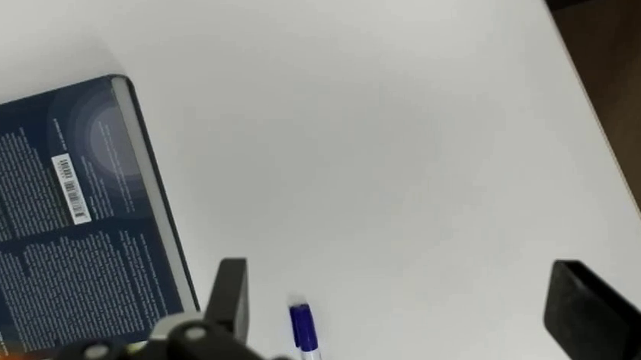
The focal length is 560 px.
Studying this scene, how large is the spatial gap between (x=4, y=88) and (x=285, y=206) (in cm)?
24.9

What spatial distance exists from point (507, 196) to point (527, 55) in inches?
4.16

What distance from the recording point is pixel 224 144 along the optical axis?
44.9cm

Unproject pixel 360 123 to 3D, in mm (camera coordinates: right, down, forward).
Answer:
(31, -43, 438)

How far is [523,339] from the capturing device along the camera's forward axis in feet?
1.524

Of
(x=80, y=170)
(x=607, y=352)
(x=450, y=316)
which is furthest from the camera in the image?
(x=450, y=316)

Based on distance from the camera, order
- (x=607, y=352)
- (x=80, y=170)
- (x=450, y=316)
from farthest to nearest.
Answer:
(x=450, y=316) → (x=80, y=170) → (x=607, y=352)

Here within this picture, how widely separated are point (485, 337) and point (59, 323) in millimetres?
352

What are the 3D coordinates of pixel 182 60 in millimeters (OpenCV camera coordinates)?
(-108, -93, 437)

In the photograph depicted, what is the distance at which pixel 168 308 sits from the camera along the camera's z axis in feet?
1.425

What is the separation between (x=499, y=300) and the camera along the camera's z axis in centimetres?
45.9

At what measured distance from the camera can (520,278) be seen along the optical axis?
17.88 inches

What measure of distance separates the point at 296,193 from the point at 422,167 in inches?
4.02

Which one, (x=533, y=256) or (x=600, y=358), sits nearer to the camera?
(x=600, y=358)

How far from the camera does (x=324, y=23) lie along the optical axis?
42.5cm

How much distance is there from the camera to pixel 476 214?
44.6cm

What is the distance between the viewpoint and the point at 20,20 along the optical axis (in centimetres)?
43.9

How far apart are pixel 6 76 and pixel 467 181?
14.91 inches

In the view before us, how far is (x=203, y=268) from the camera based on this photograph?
0.472 metres

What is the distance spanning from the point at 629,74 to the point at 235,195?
1.080m

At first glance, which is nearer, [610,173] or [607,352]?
[607,352]

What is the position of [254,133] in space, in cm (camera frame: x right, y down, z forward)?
(-5.2, -3.7, 44.5)

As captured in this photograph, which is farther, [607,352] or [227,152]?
[227,152]
